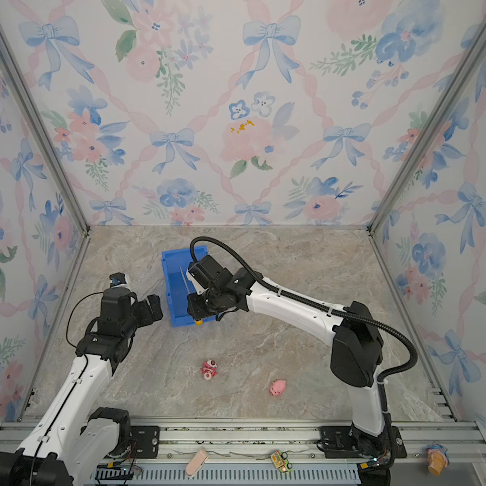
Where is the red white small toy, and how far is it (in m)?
(209, 369), 0.829 m
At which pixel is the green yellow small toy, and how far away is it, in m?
(278, 457), 0.712 m
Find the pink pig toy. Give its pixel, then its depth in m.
(277, 387), 0.823 m
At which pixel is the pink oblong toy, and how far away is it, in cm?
(200, 459), 71.1 cm
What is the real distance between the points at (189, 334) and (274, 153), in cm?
65.4
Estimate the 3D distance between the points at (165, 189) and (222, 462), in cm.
87.2
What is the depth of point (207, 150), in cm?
100.6
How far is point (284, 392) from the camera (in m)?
0.83
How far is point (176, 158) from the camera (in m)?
1.03
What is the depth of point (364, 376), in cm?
49.8
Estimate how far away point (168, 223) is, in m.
1.25
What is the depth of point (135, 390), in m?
0.84
